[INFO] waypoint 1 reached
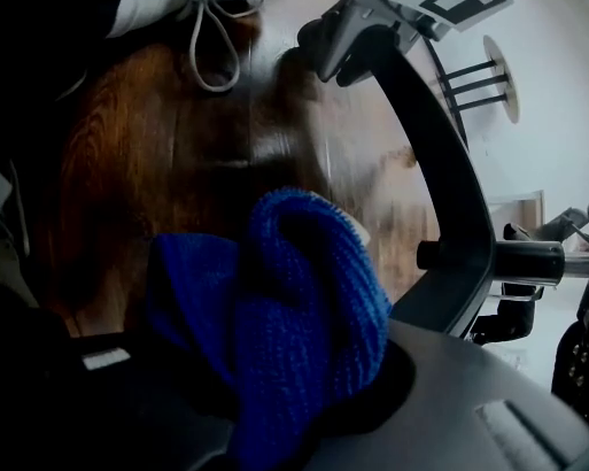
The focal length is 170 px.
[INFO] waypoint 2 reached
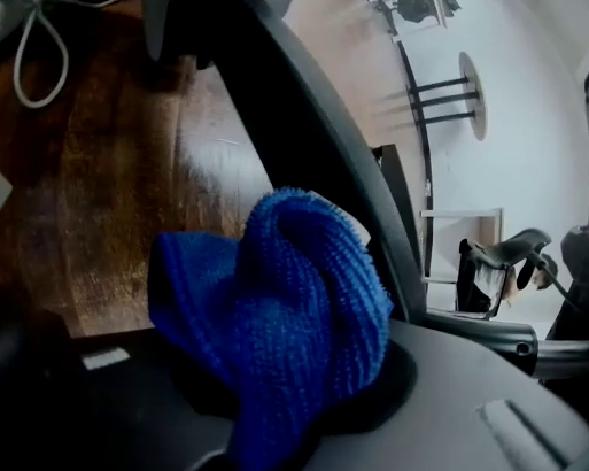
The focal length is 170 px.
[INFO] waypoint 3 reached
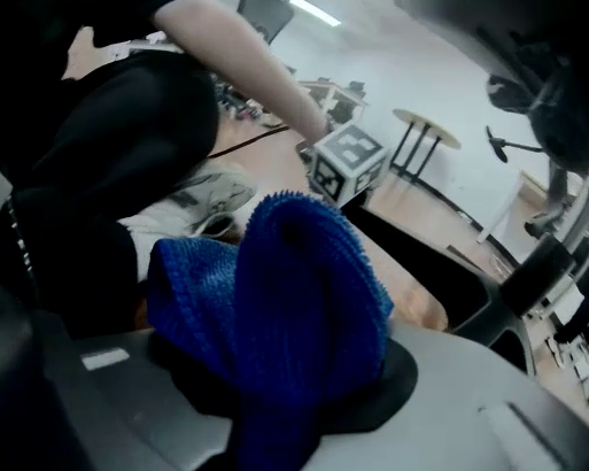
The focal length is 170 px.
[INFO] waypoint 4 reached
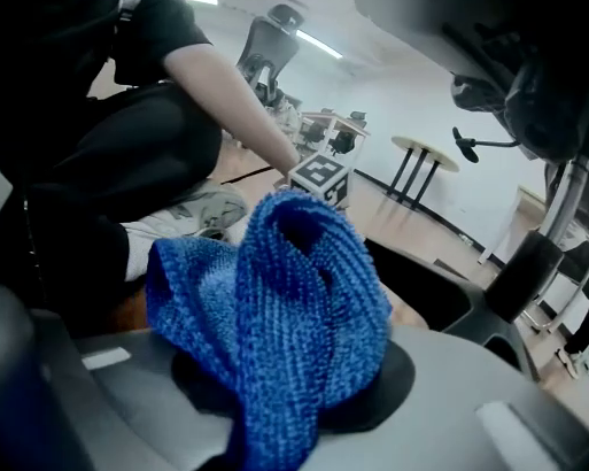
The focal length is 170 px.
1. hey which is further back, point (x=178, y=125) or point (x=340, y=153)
point (x=340, y=153)
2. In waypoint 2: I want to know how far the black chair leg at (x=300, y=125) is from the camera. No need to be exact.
0.06 meters
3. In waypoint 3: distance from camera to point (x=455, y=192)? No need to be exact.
1.72 meters
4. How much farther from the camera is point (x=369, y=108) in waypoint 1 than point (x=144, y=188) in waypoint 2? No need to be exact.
0.14 meters
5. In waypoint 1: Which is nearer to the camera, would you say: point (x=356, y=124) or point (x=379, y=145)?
point (x=356, y=124)
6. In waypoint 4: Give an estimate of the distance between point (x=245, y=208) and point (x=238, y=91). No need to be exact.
0.20 meters
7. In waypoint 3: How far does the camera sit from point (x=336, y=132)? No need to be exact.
0.18 meters
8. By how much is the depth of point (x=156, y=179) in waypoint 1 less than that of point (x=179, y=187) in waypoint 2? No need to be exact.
0.03 meters
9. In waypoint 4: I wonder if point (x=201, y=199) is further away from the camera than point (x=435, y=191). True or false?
false
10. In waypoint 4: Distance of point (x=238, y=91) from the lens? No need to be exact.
0.21 meters
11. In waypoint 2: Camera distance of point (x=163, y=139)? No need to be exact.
0.12 meters
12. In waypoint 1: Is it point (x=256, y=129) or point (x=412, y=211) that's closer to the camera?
point (x=256, y=129)
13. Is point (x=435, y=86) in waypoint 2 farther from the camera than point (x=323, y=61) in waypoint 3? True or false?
false
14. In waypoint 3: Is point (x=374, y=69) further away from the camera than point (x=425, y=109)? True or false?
true
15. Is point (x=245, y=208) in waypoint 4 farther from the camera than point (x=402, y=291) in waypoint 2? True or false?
true
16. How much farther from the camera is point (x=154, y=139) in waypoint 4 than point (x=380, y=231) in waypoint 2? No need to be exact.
0.09 meters
